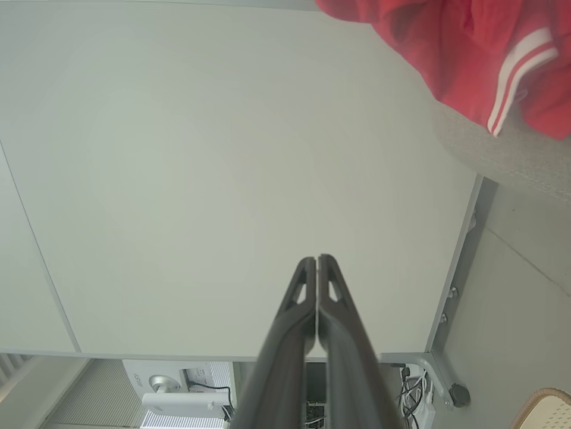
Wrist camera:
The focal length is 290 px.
is the surface at <228, 157> further away than 50 centimetres from cam
Answer: Yep.
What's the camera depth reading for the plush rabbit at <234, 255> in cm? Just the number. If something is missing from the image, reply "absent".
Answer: absent
